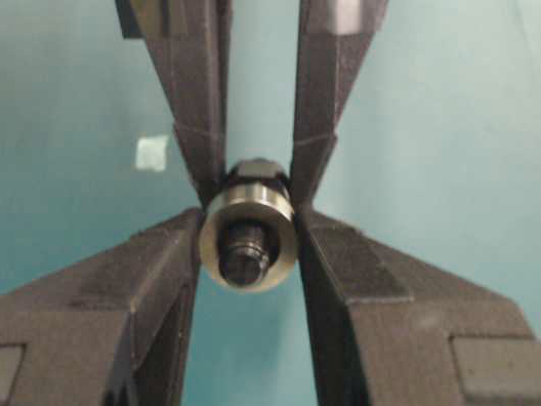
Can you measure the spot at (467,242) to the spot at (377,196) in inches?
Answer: 1.7 inches
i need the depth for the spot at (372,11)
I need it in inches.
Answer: 5.2 inches
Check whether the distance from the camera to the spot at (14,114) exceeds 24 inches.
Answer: No
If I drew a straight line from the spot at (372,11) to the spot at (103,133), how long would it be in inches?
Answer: 6.8 inches
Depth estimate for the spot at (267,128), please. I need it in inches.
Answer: 11.3 inches
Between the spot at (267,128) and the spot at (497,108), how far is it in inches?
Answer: 4.6 inches
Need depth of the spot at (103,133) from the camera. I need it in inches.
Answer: 11.0 inches
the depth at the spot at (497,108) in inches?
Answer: 12.5 inches
